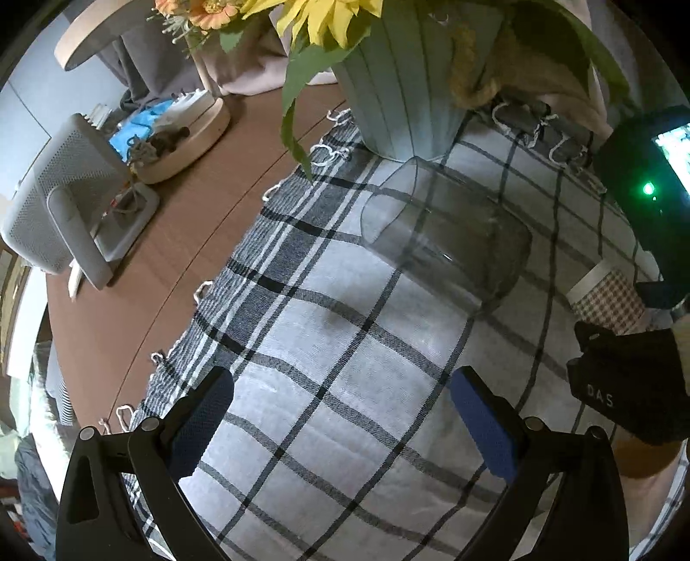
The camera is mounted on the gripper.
[request] Estimate the camera's range to the wooden tray seen at x=186, y=143.
A: 0.258 meters B: 0.401 meters
[reply] A
[request] What distance separates the pale blue vase seen at x=401, y=86 from the camera?
A: 0.070 meters B: 0.133 meters C: 0.254 meters
[reply] B
[request] Report the depth value at the surface at x=348, y=190.
A: 0.152 meters B: 0.213 meters
[reply] B
[request] How far is the pale blue vase seen at x=401, y=86 from the wooden tray seen at x=186, y=143?
A: 0.127 meters B: 0.058 meters C: 0.277 meters D: 0.605 meters
[reply] C
[request] How far is the surface at x=392, y=331 from me, looking through this camera?
A: 0.324 meters B: 0.167 meters C: 0.627 meters
[reply] B
[request] Report the depth value at the surface at x=209, y=468.
A: 0.288 meters B: 0.149 meters
[reply] B
[request] Tell me if the surface at x=127, y=370 is nearer to the camera than 0.4 meters.
A: No B: Yes
[reply] B
[request] Is it more than 0.4 meters from the camera to the surface at x=167, y=265?
A: Yes B: No
[reply] B
